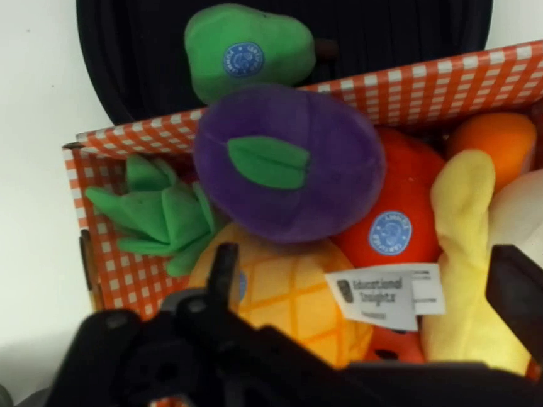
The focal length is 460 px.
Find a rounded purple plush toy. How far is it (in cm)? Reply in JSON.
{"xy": [288, 157], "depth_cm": 17.4}
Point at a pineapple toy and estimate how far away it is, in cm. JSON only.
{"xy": [285, 294], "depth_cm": 19.9}
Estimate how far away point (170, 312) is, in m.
0.116
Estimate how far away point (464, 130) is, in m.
0.248
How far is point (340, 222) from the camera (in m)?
0.193
